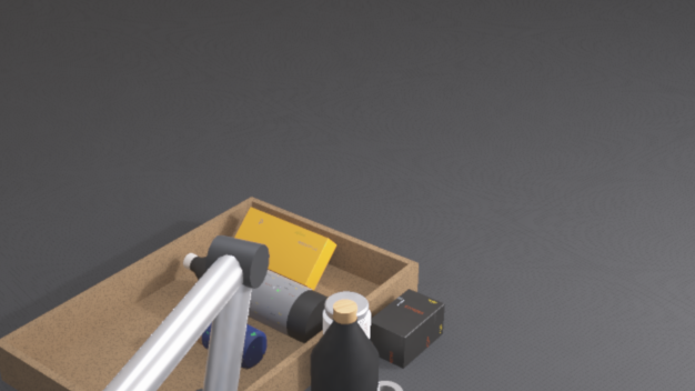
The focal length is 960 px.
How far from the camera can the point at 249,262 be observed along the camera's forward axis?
1138 millimetres

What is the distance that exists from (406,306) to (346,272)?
0.746 feet

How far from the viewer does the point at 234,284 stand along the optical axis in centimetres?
112.7

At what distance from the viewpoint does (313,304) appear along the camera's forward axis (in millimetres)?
1564

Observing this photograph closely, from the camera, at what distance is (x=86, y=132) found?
7.701 feet

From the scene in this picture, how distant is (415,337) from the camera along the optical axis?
1.559 meters

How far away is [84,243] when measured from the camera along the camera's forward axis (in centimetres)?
189.3

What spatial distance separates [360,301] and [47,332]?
0.523m

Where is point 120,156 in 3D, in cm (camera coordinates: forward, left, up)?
(223.6, 53.1, 9.2)

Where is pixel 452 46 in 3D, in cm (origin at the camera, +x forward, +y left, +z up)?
(290.6, -31.8, 45.2)

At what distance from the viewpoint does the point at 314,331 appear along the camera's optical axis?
1.581 m

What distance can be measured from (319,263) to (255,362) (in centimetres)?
25.8

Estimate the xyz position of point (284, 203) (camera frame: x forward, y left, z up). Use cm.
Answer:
(204.2, 13.4, -1.8)

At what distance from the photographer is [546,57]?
2.828m

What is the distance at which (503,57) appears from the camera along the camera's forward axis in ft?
9.272
